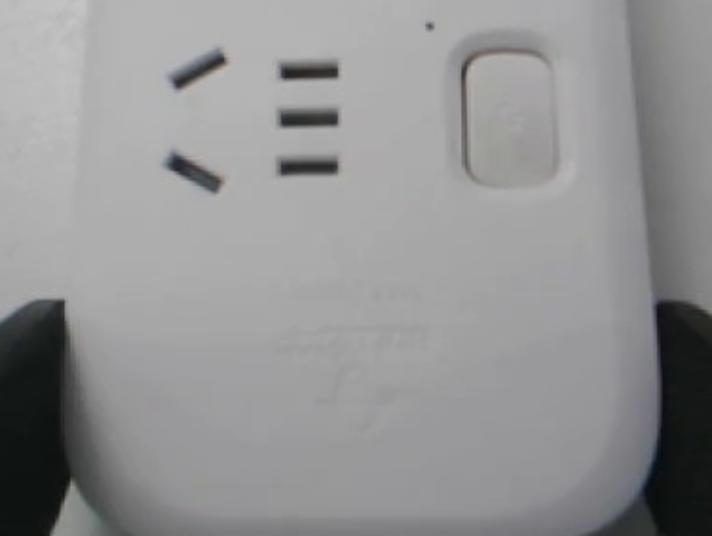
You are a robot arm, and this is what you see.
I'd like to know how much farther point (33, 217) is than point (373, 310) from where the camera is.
3.7 cm
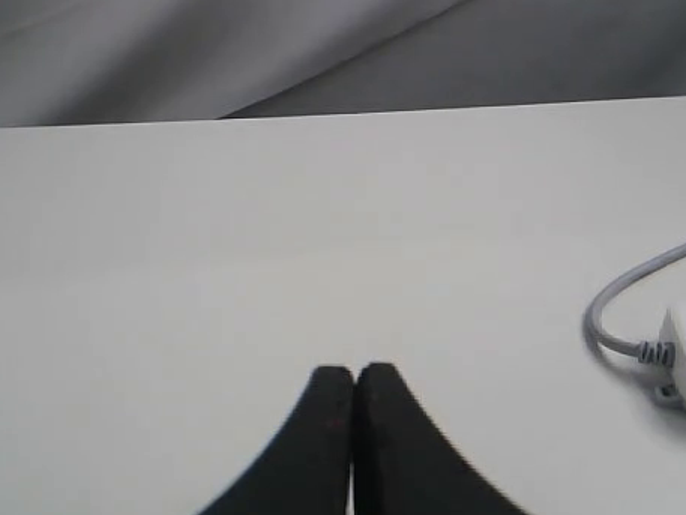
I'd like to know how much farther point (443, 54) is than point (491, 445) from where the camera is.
60.5 cm
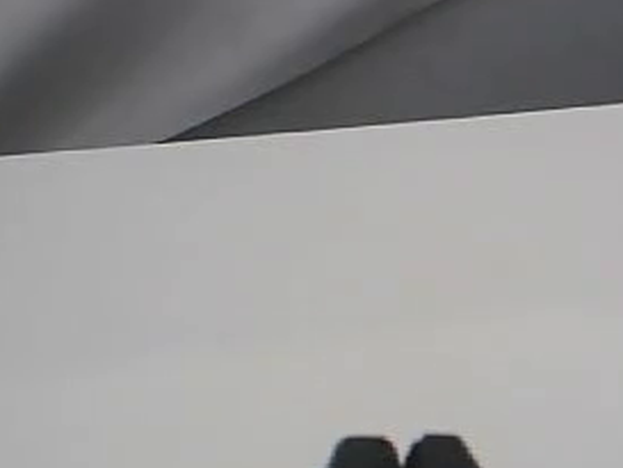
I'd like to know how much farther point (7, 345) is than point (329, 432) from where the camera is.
7.2 cm
